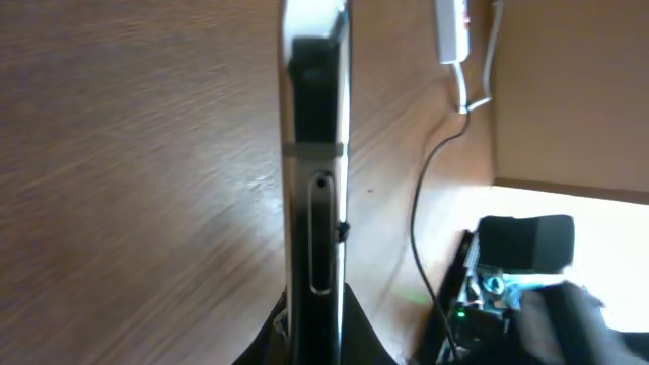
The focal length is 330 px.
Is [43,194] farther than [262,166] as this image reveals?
No

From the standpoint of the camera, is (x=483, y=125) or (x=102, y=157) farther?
(x=483, y=125)

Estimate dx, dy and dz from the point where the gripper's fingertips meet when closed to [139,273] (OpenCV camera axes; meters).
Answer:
(-0.081, 0.006, 0.049)

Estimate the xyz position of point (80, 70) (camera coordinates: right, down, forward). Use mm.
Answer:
(-92, -42, 122)

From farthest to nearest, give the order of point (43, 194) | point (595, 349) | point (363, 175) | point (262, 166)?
point (363, 175), point (262, 166), point (595, 349), point (43, 194)

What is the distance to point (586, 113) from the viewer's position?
0.697 metres

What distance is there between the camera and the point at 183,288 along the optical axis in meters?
0.162

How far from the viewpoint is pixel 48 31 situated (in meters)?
0.114

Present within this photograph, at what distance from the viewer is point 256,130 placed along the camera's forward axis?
0.635ft

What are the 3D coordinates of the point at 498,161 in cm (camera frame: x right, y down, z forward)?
(45.7, -5.7, 86.4)

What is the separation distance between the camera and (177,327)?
0.161 m

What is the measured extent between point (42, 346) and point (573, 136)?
921 mm

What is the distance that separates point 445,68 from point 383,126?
211mm

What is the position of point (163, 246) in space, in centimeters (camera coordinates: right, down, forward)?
(-7.5, 3.0, 15.3)

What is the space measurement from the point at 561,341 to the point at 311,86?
16.0cm

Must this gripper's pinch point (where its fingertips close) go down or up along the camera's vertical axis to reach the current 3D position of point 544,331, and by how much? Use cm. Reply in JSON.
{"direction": "down", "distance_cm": 3.4}

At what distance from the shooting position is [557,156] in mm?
778

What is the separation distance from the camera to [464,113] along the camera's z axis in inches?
22.06

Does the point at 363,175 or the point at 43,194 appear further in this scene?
the point at 363,175

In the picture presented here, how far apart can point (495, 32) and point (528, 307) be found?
0.714 m

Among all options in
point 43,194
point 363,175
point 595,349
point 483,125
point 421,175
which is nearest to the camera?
point 43,194

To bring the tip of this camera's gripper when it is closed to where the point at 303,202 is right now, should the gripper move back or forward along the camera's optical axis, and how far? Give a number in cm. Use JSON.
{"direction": "back", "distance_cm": 3.8}

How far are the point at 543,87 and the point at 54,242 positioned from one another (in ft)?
2.827

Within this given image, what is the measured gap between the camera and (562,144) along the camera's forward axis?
2.486 ft

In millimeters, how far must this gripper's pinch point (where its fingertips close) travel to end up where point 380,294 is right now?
271

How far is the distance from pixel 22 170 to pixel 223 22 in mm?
112

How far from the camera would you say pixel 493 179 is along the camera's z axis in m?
0.847
